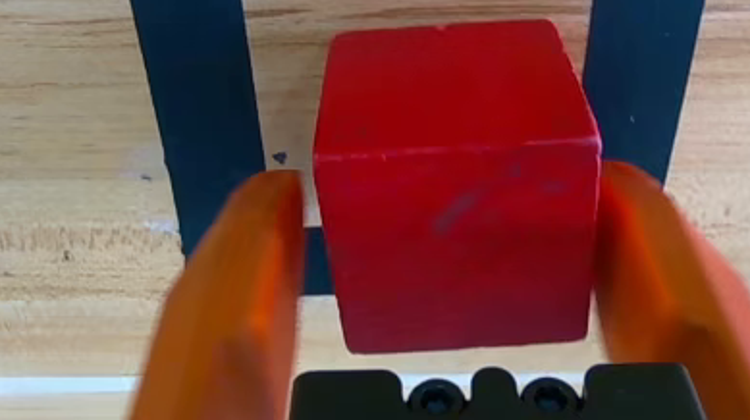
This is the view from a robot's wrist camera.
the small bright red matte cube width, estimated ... 3.9 centimeters
